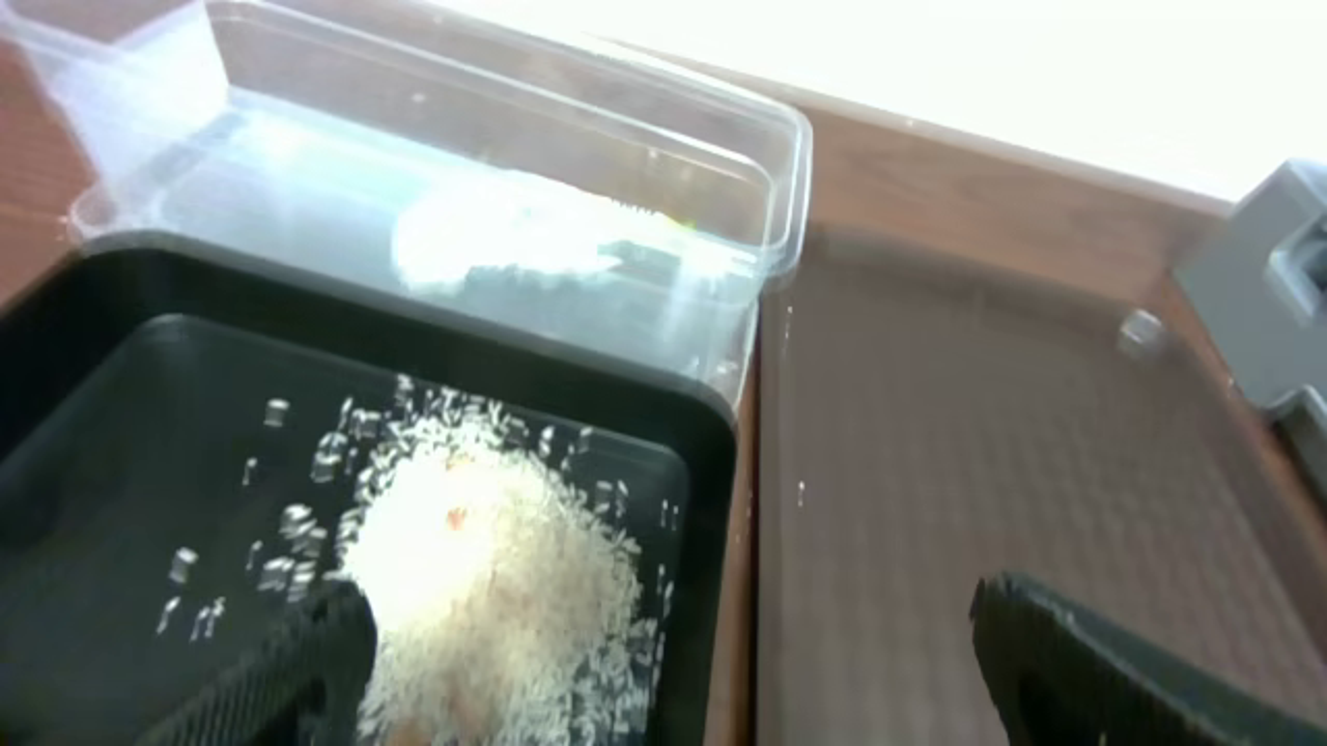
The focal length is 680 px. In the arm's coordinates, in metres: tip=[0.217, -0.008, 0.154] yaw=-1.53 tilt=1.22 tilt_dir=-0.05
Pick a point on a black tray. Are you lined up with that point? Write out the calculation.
Black tray: pixel (158, 340)
Where the gripper would land if lowered straight down: below the picture
Gap right in the picture ≈ -0.187 m
Gap up in the picture ≈ 0.164 m
Picture right, in the arm's axes = (cos(yaw), sin(yaw)) = (cos(-1.53), sin(-1.53)) = (0.041, -0.999)
Picture up, in the arm's axes = (-sin(yaw), cos(yaw)) = (0.999, 0.041)
Move = gap right × picture right + gap up × picture up = -0.187 × (0.041, -0.999) + 0.164 × (0.999, 0.041) = (0.156, 0.194) m
Target = tip + move = (0.217, -0.008) + (0.156, 0.194) = (0.373, 0.186) m
Length of the move = √(0.156² + 0.194²) = 0.249 m
Lined up (within 0.02 m)? 0.249 ≥ 0.02, so no
